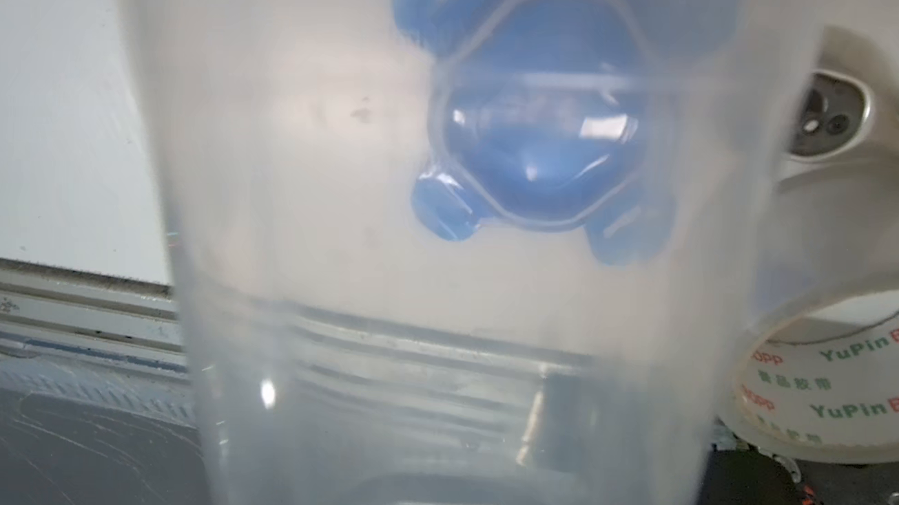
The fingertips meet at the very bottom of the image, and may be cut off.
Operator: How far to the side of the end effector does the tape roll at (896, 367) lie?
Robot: Right by 16.8 cm
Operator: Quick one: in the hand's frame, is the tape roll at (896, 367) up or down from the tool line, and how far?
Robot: Down by 2.9 cm
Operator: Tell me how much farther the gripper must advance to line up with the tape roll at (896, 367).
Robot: 7.1 cm
